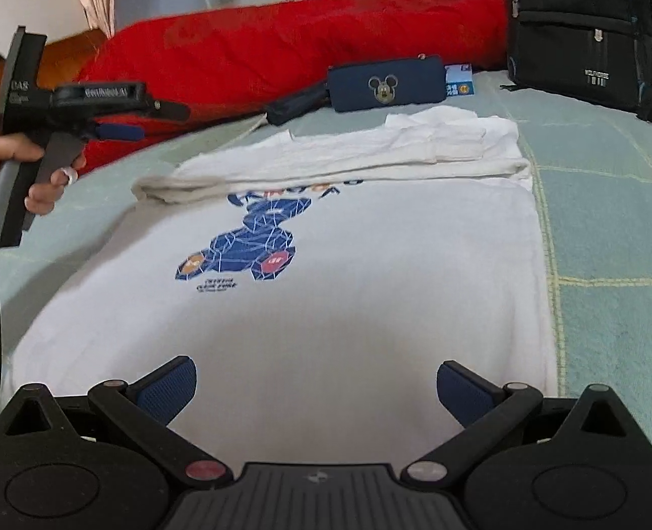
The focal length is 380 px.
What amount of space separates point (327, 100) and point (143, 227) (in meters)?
0.423

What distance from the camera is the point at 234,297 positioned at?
0.245m

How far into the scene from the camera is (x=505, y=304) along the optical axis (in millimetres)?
182

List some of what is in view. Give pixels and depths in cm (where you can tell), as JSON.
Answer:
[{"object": "wrinkled band", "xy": [355, 150]}, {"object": "pale green bed cover", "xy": [632, 241], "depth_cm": 19.9}]

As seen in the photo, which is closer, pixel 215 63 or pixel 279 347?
pixel 279 347

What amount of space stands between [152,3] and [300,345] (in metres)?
2.501

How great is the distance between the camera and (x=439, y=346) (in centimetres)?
17.6

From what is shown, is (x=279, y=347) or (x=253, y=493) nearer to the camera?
(x=253, y=493)

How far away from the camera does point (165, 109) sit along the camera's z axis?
27.4 cm

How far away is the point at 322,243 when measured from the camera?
0.271 m

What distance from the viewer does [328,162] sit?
14.98 inches

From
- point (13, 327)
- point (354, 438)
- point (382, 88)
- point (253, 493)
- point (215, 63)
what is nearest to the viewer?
point (253, 493)

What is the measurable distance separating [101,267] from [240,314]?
0.683 ft

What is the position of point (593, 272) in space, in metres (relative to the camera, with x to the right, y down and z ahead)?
(0.165, 0.003, 0.188)

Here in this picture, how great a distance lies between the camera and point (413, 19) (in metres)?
0.639

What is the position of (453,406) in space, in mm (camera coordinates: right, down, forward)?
(43, 47, 115)

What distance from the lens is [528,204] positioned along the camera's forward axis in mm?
237

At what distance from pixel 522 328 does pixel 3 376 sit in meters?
0.407
